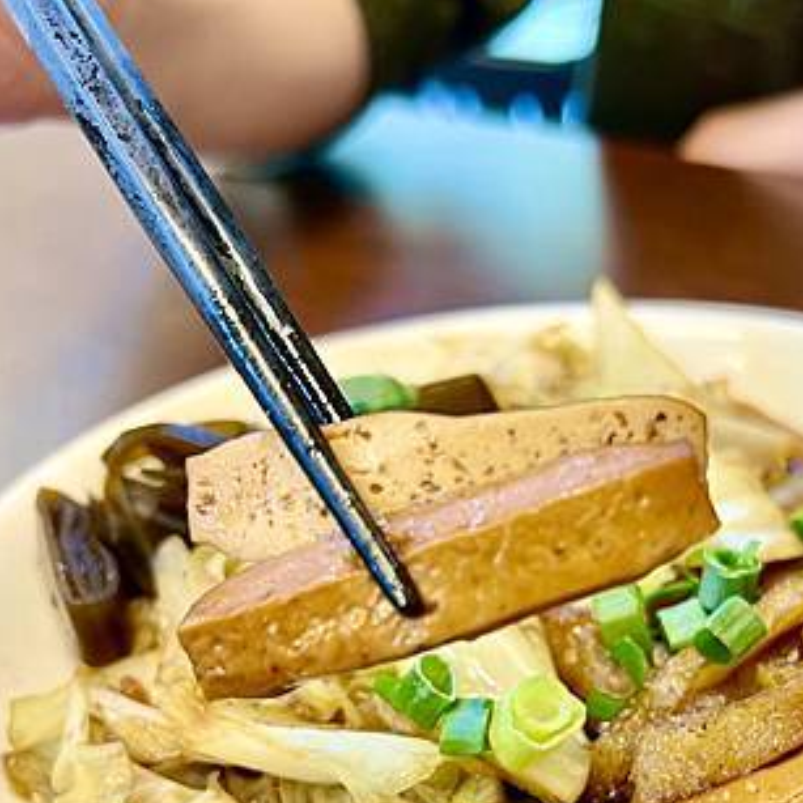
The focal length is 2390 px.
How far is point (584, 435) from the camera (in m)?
0.365
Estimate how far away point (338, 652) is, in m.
0.348
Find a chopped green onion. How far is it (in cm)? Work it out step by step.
Position in the image: (532, 720)
Edge pixels: (495, 757), (566, 689)
Apparent size = sqrt((566 - 495)^2 + (757 - 689)^2) = 98 px
Real size ≈ 1.5 cm
Depth = focal length * real size / apparent size = 2390 * 1.5 / 98 = 36.6 cm
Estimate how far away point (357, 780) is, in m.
0.369
